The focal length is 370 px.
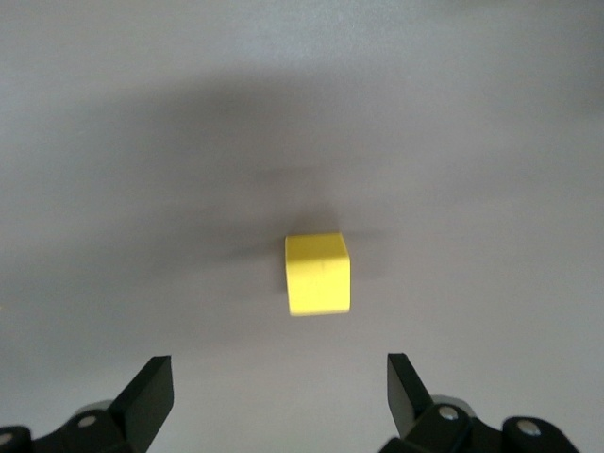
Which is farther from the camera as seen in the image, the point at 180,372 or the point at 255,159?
the point at 180,372

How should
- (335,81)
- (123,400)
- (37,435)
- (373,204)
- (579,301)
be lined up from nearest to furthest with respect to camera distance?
1. (123,400)
2. (335,81)
3. (373,204)
4. (579,301)
5. (37,435)

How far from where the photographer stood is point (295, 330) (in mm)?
360

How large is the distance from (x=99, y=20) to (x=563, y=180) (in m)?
0.378

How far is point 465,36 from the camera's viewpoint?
0.849 feet

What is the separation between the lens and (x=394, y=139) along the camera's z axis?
28.7 cm

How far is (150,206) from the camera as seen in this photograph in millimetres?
300

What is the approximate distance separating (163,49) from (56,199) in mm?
150

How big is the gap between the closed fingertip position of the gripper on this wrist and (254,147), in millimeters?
174

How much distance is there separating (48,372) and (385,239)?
0.361m

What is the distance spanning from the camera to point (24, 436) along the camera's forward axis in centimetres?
9.7

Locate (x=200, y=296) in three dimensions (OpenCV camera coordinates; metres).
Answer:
(-0.096, 0.064, 0.338)

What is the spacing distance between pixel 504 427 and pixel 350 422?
0.363 metres

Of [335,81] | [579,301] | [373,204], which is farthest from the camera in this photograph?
[579,301]

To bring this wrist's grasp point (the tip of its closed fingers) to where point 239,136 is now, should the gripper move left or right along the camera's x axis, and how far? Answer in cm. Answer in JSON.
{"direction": "left", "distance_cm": 3.9}

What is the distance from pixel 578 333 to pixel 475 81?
0.293 metres

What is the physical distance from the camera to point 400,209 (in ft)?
1.023

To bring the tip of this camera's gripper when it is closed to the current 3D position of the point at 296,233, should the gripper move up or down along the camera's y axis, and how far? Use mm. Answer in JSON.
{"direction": "up", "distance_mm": 55}

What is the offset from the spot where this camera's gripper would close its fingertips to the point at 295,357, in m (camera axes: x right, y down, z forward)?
(0.002, 0.073, 0.210)

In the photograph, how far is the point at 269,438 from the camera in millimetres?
423

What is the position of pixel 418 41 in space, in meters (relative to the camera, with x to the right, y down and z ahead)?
(0.082, -0.134, 0.259)

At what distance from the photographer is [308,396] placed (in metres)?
0.398

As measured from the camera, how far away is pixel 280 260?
328 mm

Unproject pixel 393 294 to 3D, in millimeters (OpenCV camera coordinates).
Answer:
(85, 64, 348)

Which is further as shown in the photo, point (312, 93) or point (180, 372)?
point (180, 372)

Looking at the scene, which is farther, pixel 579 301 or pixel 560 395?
pixel 560 395

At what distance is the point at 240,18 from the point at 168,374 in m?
0.226
